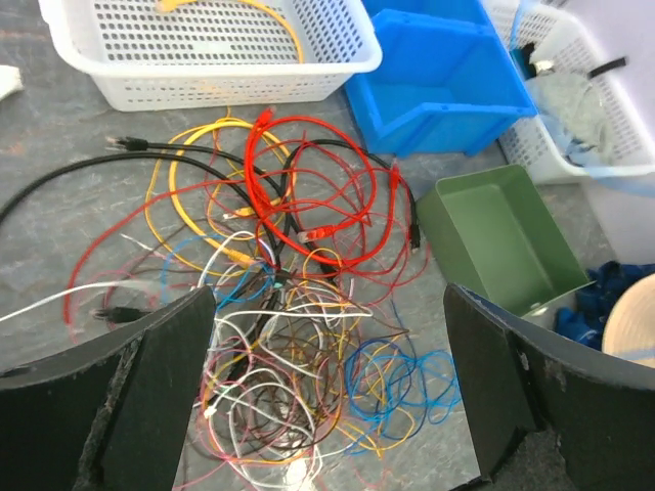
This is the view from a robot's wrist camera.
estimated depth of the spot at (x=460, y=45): 59.3 cm.
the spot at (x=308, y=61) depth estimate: 58.1 cm.
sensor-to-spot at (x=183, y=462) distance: 34.9 cm.
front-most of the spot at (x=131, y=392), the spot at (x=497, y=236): The spot at (x=131, y=392).
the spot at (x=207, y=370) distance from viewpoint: 36.3 cm.
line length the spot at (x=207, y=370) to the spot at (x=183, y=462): 8.1 cm.
